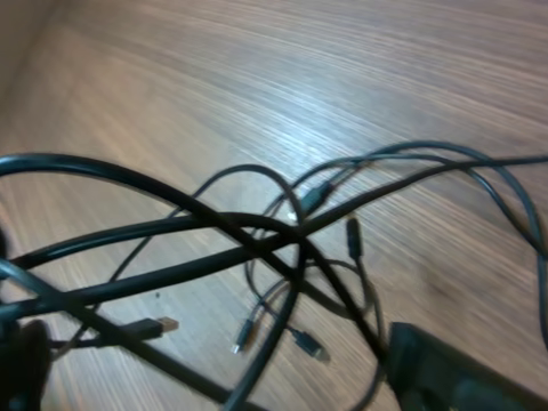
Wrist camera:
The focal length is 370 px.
I need to line up with the small plug at pixel (305,341). How far sideways in centimeters? Round it.
right by 6

Along the approach direction, how far is the small plug at pixel (305,341) past the fingertips in centimeters? Round it. Leave out the unit.
13

in my own camera frame should I move up or down so I'm pointing straight at the small plug at pixel (305,341)
down

